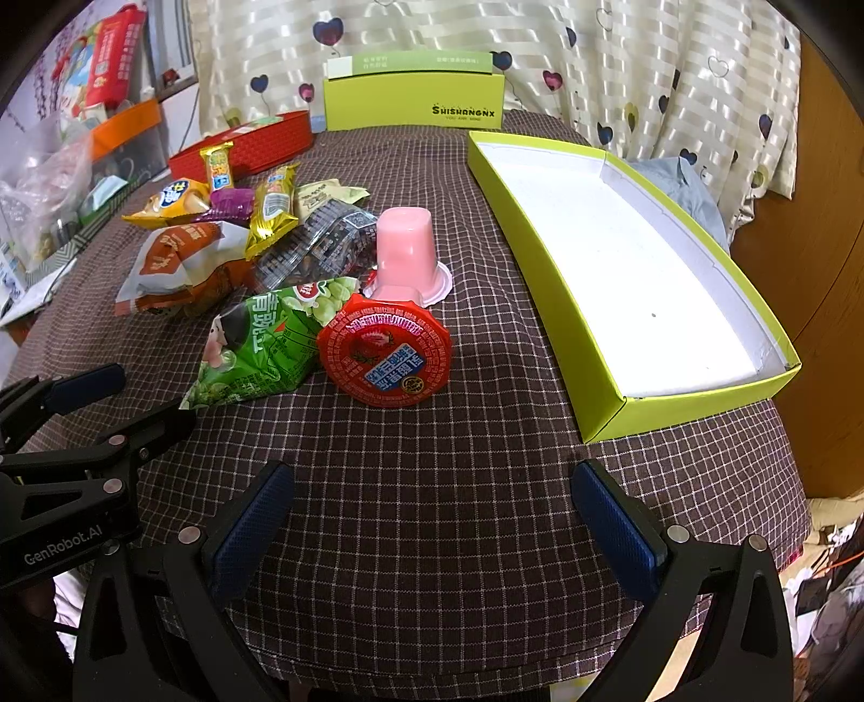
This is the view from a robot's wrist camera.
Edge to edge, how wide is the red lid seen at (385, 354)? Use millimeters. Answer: 48mm
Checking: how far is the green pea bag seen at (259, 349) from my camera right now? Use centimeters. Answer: 11.8cm
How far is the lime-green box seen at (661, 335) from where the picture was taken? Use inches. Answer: 5.9in
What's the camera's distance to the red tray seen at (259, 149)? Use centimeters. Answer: 28.6cm
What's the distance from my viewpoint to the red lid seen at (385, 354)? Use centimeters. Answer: 11.6cm
